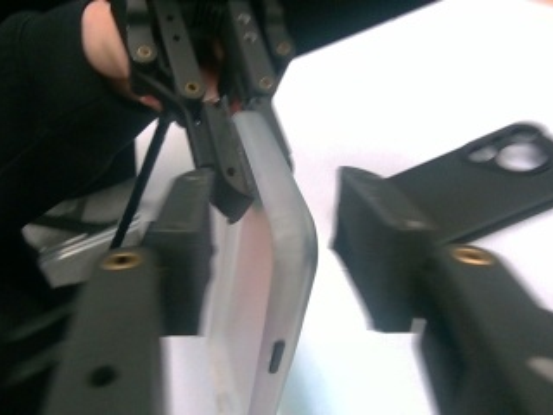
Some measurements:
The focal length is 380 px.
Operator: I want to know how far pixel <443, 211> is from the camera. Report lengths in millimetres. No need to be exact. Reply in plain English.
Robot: About 272 millimeters from the camera.
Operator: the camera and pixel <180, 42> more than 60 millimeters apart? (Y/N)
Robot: Y
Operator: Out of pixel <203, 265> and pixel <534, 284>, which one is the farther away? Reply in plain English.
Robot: That would be pixel <534, 284>.
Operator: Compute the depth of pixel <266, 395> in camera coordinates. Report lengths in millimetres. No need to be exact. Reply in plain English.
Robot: That's 125 millimeters.
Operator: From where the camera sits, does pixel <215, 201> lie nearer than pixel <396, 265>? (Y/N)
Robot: N
